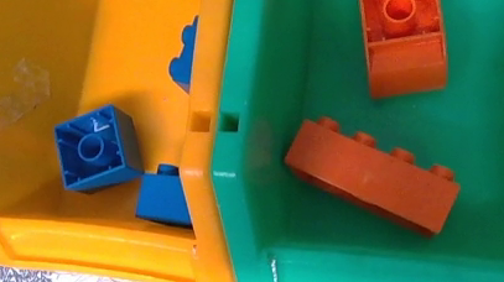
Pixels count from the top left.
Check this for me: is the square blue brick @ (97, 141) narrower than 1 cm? No.
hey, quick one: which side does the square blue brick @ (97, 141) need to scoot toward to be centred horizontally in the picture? right
